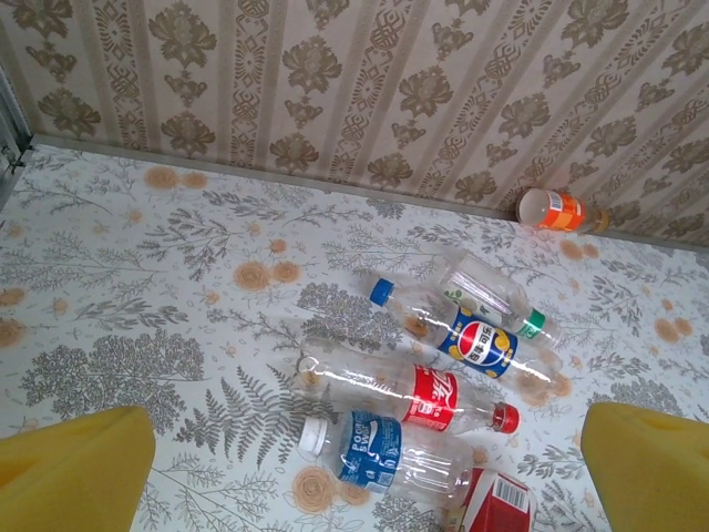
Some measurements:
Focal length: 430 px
If the aim is to nudge the white label @ (505, 490) so it ends up further from the dark blue label @ (372, 454), should the gripper contact the white label @ (505, 490) on its left or right side from the camera's perspective? Answer: left
Taking horizontal pixel position as a number rising toward the right, does the white label @ (505, 490) score higher than the dark blue label @ (372, 454)? Answer: yes
Of the gripper's left or right sides in the wrist camera view, which one has the blue-labelled bottle @ (444, 326)? Answer: right
